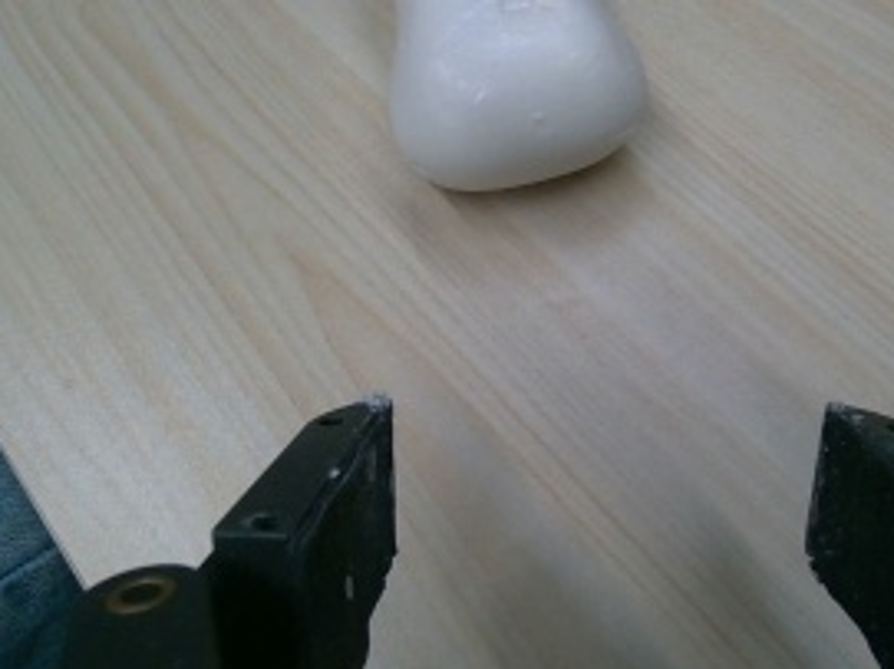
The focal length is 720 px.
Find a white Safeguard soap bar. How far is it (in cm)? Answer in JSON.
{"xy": [516, 90], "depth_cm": 13.5}
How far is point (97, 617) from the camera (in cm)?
6.1
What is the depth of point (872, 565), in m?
0.084
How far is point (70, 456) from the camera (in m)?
0.140
